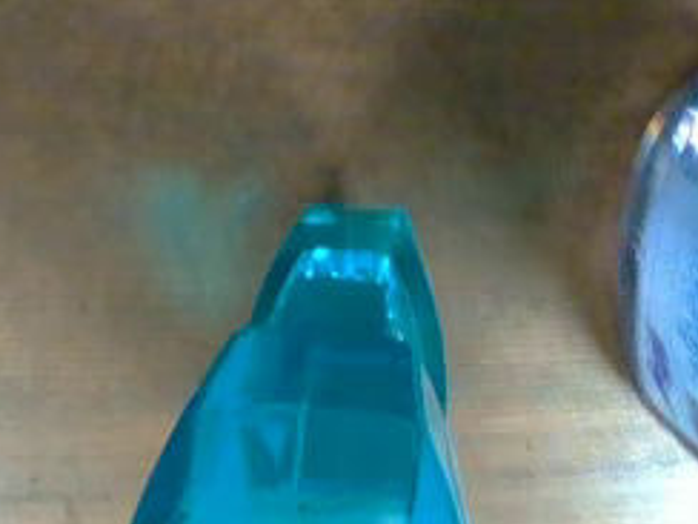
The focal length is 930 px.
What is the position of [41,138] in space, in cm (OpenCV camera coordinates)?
(-6.8, -2.7, 20.4)

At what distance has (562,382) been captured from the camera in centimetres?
23.2

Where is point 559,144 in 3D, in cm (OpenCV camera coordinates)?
(4.7, -2.6, 21.5)

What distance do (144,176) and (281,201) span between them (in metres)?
0.031

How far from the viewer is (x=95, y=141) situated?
20.5cm

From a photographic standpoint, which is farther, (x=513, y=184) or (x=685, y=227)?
(x=513, y=184)

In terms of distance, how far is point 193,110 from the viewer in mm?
206

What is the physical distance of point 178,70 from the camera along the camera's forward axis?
20.3 centimetres

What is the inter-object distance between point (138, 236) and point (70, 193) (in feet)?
0.058

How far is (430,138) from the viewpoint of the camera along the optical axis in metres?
0.212

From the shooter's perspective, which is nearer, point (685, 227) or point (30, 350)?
point (685, 227)

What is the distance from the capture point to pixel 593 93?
212 mm

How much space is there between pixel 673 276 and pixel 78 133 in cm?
12.8

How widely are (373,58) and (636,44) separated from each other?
57mm

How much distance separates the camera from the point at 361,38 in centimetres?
20.5

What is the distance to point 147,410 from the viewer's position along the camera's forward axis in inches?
8.81

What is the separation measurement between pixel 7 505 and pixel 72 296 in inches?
2.34

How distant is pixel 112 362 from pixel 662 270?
0.125 metres

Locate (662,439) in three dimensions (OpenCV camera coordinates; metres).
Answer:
(0.080, 0.046, 0.239)

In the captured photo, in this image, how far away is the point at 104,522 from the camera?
9.09 inches
